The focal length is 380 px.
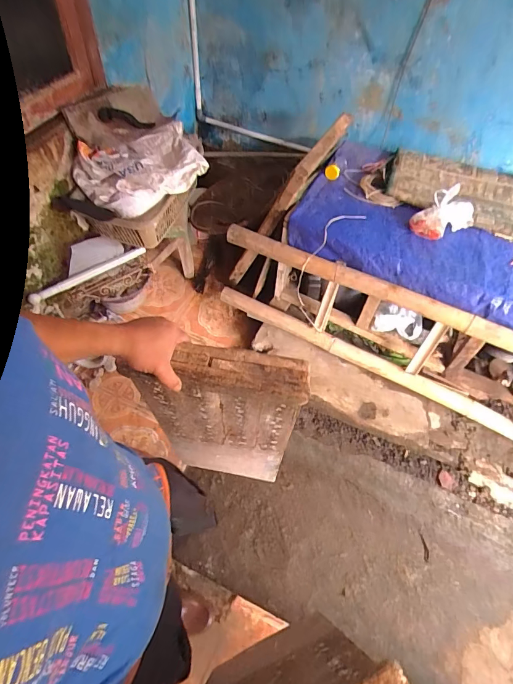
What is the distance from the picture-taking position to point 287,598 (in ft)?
4.036

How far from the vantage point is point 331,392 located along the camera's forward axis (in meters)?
1.537

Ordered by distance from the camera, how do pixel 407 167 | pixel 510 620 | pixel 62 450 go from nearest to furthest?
1. pixel 62 450
2. pixel 510 620
3. pixel 407 167

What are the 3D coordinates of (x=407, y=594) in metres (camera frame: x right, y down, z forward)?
(0.504, 0.847, 1.263)

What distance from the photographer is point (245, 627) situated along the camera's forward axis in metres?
1.145

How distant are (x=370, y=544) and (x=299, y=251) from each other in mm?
1095

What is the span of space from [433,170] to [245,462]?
135.1 centimetres

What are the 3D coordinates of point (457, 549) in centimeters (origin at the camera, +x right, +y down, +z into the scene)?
(73.2, 75.5, 137.4)

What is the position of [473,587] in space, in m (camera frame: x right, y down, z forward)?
(0.742, 0.839, 1.289)

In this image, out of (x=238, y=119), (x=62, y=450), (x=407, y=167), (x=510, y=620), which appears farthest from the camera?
(x=238, y=119)

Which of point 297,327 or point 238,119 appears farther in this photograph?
point 238,119

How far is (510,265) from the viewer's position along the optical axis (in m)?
1.317

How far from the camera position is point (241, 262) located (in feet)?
5.823

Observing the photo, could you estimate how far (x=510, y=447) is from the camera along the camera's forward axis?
1.431 m

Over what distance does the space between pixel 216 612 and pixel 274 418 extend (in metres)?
0.788

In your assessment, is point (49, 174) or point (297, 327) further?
point (297, 327)

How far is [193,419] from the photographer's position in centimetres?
81.1

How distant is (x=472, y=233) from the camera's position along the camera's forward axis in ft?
4.483

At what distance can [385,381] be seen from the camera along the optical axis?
1.571 m

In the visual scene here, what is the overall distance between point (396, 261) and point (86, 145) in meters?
1.165

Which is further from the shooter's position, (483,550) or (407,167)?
(407,167)

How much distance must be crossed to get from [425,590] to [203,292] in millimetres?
1498

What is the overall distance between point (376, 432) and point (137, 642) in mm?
1244
